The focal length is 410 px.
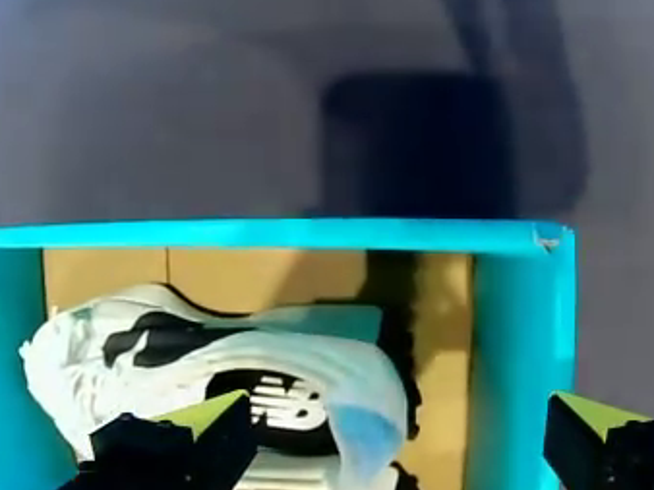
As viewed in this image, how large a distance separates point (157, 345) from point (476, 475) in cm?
20.5

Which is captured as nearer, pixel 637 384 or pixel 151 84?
pixel 637 384

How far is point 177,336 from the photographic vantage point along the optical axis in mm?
212

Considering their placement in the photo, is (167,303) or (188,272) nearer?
(167,303)

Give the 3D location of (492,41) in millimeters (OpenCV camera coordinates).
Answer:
(112, -146, 248)

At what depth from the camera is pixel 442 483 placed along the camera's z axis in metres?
0.252

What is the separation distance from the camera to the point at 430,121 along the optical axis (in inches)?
10.10

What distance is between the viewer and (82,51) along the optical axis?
304 millimetres

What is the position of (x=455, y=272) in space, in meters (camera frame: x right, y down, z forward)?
(0.080, 0.017, 0.248)

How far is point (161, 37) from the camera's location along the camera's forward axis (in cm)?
28.9

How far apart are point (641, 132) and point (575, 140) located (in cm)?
6.1

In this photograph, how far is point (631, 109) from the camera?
23.1 cm

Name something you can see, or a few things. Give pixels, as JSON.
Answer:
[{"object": "shoe", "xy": [231, 374]}]

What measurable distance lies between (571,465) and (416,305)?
0.583ft

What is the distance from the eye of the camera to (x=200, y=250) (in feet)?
0.906

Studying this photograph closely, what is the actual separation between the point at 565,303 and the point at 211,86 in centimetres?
27.1

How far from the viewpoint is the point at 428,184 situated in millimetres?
257

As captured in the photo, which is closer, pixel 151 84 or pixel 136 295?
pixel 136 295
